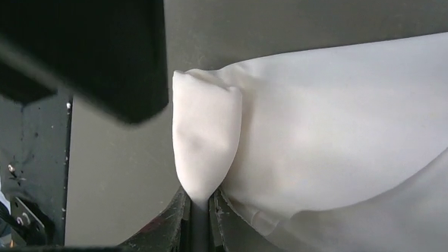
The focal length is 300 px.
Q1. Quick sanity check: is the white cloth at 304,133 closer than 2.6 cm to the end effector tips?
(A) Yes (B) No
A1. (B)

